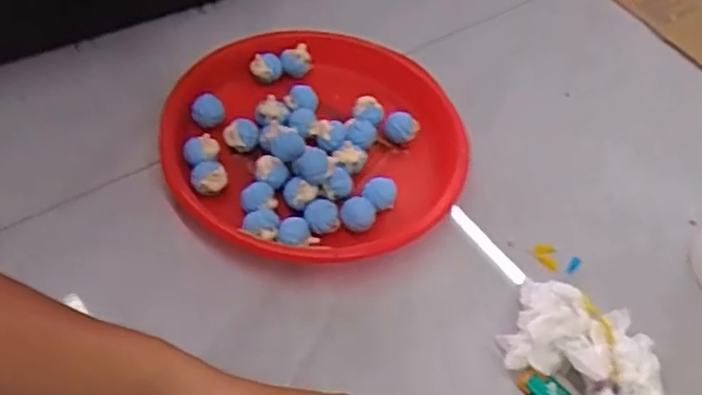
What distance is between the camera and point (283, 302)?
50.8 cm

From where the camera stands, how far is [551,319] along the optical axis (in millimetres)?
500

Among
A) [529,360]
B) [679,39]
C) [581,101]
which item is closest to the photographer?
[529,360]

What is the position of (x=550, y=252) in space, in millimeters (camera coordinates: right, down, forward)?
(165, 46, 572)

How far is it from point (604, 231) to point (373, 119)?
0.713 feet

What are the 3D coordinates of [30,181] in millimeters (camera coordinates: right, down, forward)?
(-279, -14, 601)

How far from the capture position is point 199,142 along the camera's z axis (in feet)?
1.825

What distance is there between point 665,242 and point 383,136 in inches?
10.15

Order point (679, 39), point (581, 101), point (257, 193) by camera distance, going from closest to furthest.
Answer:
point (257, 193) → point (581, 101) → point (679, 39)

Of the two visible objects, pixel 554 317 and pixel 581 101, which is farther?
pixel 581 101

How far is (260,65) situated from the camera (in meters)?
0.616

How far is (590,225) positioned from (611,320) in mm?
99

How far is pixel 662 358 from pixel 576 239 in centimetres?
11.4

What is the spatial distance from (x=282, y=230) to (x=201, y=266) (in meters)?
0.070

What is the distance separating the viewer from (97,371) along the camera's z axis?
15.70 inches

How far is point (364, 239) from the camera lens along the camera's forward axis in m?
0.527

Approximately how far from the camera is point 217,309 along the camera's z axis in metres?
0.527

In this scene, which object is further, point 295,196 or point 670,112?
point 670,112

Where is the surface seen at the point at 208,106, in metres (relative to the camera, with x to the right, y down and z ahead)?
(-0.120, -0.077, 0.584)

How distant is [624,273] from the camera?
573 mm

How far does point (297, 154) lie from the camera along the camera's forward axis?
0.562 meters

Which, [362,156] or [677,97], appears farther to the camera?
[677,97]

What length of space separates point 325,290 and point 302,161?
0.358ft
